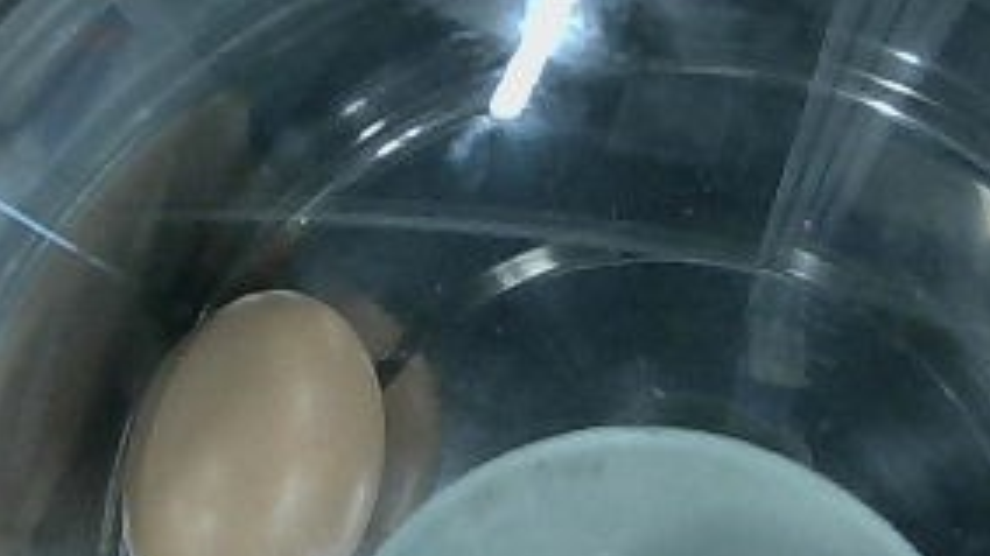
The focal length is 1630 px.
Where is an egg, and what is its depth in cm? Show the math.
Location: (260, 435)
Opposite edges: (140, 410), (365, 522)
Apparent span = √((365 − 140)² + (522 − 410)²) = 251 px
Real span ≈ 4.1 cm
Depth = focal length × real span / apparent span = 1630 × 4.1 / 251 = 26.6 cm
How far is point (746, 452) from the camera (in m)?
0.170
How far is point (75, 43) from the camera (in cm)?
21.7
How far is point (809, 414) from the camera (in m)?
0.291
